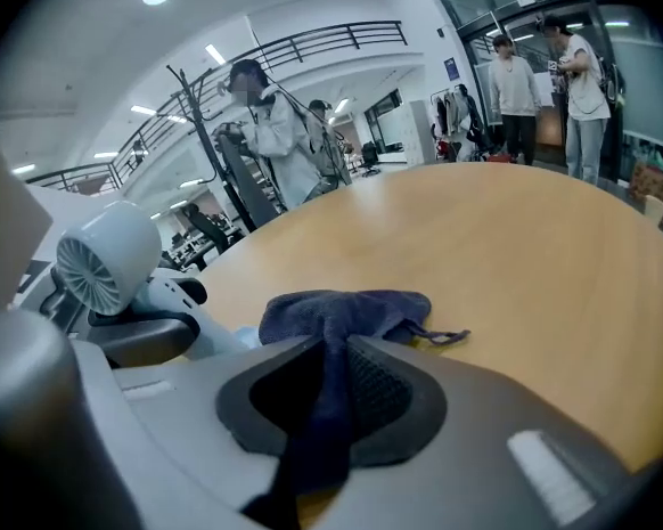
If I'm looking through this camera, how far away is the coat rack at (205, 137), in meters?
0.596m
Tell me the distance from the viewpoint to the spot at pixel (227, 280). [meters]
0.339m
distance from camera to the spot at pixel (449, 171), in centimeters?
35.3cm
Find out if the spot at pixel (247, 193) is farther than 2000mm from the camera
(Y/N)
N
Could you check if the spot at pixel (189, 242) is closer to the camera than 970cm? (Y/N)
Y
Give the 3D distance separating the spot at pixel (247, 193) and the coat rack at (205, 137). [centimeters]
37.0cm
